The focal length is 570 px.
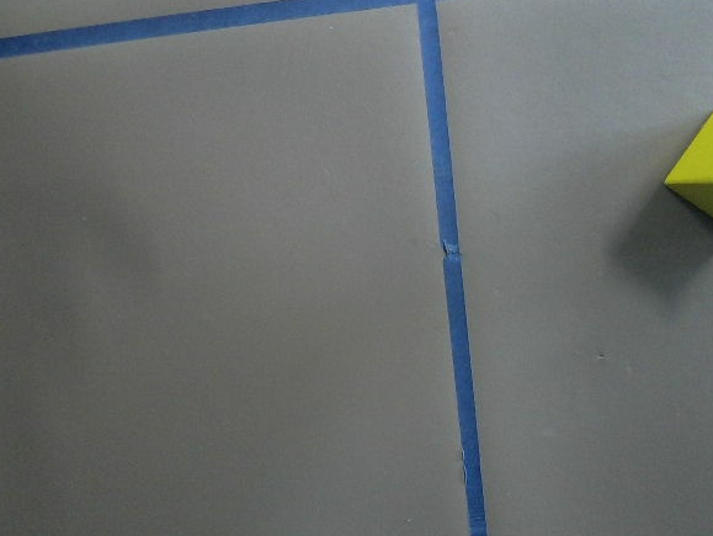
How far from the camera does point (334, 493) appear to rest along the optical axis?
33.1 centimetres

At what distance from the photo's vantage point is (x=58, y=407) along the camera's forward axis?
1.076ft

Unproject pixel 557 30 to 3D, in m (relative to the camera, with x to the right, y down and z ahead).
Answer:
(0.103, -0.122, 0.295)

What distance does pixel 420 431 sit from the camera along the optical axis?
32.4 cm

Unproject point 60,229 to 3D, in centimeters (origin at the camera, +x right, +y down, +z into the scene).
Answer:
(-16.1, -2.1, 31.5)

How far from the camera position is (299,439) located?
0.327 meters

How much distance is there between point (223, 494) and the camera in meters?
0.332

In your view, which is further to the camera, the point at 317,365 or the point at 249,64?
the point at 317,365

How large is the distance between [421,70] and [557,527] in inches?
10.59

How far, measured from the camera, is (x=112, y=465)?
0.332 metres

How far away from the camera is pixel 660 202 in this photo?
305 millimetres

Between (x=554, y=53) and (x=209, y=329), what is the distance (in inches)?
9.28

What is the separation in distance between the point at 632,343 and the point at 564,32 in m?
0.170

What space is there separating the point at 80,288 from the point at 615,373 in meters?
0.301

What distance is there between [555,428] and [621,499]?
5.9 centimetres

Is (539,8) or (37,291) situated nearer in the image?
(539,8)

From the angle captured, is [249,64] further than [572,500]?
No

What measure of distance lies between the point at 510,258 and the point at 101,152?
0.227 meters

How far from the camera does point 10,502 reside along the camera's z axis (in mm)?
336

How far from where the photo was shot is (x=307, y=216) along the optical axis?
310 millimetres

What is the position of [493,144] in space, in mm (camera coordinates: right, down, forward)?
(72, -65, 303)
